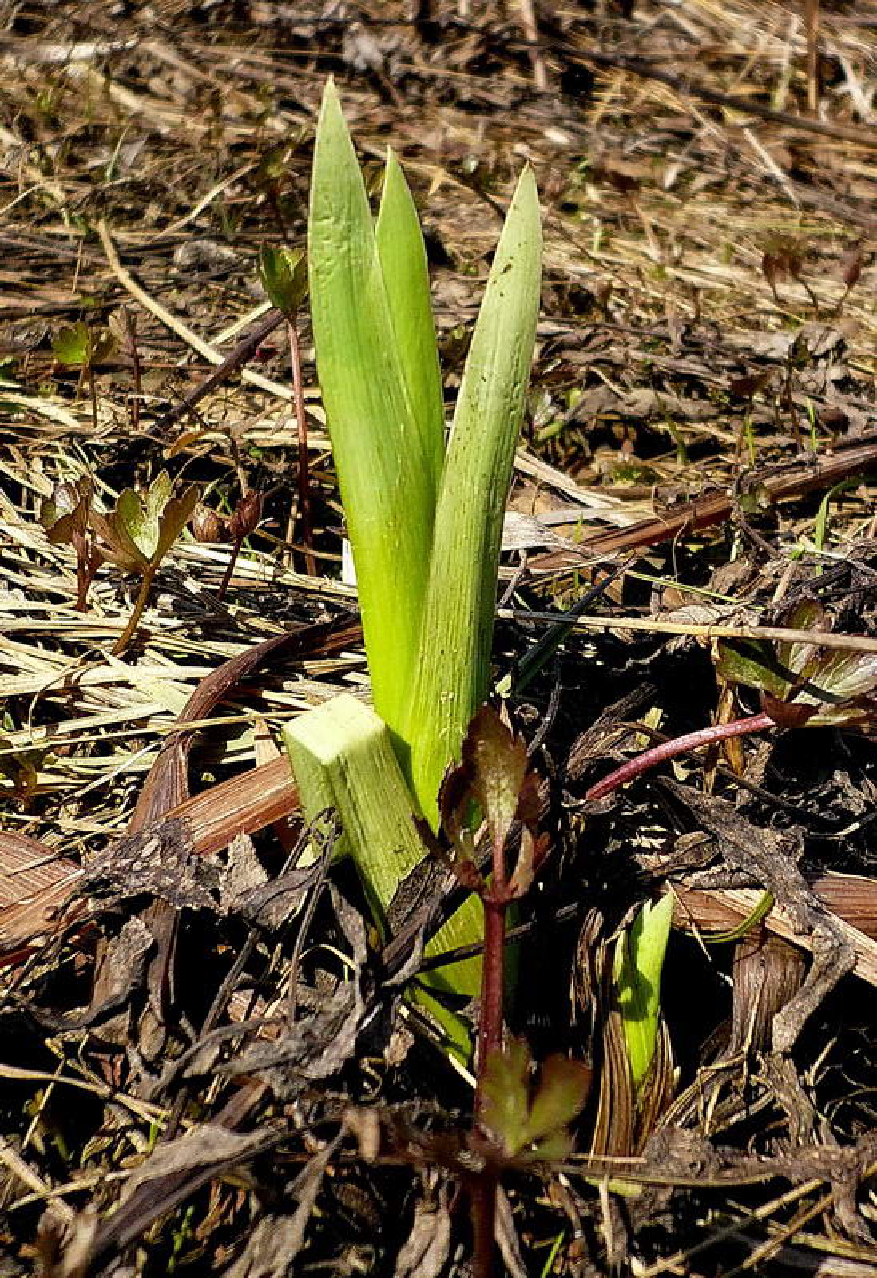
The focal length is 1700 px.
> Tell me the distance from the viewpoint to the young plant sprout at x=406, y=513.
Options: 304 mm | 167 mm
304 mm
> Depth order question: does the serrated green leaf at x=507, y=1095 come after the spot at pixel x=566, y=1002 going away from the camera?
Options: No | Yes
No
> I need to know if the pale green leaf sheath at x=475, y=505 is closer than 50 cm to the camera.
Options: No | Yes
Yes
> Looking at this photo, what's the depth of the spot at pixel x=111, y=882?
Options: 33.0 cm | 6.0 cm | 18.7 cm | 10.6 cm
33.0 cm
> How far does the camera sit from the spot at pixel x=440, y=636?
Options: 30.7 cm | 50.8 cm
30.7 cm
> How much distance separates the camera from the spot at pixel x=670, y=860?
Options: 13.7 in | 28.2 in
13.7 in
